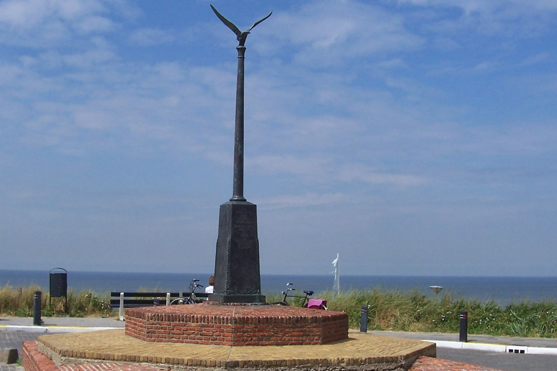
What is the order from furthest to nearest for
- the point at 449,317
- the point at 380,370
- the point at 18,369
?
the point at 449,317, the point at 18,369, the point at 380,370

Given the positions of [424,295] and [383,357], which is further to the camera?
[424,295]

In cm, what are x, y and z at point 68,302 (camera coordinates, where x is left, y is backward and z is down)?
(659, -2192, 367)

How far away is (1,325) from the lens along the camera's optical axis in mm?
17703

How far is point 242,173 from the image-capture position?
11812 millimetres

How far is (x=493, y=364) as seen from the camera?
13.0 m

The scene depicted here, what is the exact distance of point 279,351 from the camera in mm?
9336

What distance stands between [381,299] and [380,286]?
1.37 meters

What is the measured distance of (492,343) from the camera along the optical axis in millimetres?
16016

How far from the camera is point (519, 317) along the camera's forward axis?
19.2m

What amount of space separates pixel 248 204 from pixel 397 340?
326 cm

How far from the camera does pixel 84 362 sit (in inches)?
356

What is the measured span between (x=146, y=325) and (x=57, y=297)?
40.7 ft

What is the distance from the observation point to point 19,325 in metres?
18.2

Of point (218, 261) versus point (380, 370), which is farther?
point (218, 261)

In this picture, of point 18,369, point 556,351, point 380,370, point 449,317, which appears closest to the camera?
point 380,370

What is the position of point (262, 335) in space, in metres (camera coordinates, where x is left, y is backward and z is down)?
(0.22, -9.78, 2.10)

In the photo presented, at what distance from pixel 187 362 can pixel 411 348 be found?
3508 mm

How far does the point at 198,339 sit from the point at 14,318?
486 inches

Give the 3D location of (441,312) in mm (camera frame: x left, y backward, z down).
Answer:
(-4634, -19812, 3600)

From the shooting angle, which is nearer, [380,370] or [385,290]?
[380,370]

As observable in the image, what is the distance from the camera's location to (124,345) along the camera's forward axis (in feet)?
31.8

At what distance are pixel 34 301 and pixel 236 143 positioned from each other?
9.69 metres
